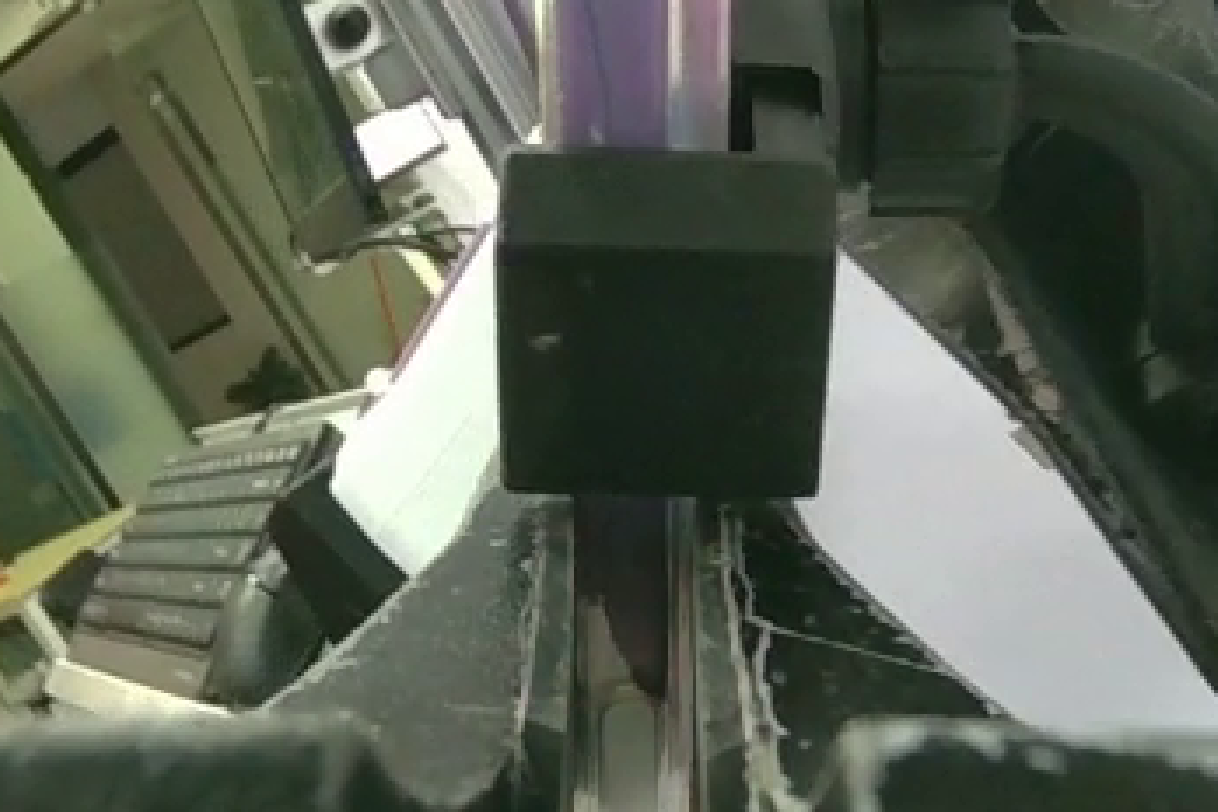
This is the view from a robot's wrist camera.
Set the gripper width for the black clamp block @ 663,246: how wide is it? In cm, please.
2.3 centimeters
What's the depth of the black clamp block @ 663,246 in this frame?
[A] 10.3 centimeters [B] 19.2 centimeters
[A] 10.3 centimeters
